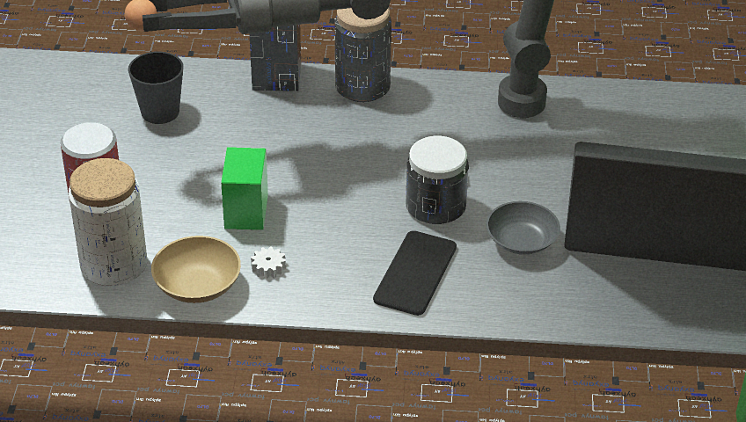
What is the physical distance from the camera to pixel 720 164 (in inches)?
89.21

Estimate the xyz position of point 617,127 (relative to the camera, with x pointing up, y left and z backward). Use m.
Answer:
(0.121, -0.356, -2.344)

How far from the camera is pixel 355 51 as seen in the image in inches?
91.16

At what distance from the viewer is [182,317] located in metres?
2.051

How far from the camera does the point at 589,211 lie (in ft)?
6.788

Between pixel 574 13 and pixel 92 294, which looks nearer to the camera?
pixel 92 294

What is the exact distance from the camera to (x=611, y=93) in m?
2.405

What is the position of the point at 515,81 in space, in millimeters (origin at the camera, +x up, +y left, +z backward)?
(188, -206, -2335)

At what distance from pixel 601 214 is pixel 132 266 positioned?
60.9cm

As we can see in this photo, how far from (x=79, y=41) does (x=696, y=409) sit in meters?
1.697

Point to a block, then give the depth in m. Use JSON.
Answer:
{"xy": [245, 188], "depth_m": 2.124}

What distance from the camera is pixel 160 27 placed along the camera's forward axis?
2.110 metres

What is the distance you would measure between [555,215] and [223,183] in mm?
446

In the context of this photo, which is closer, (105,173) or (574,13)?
(105,173)

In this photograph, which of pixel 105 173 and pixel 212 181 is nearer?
pixel 105 173

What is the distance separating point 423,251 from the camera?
7.000ft

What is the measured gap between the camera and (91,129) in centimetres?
215.7

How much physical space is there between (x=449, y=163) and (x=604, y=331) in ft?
0.999
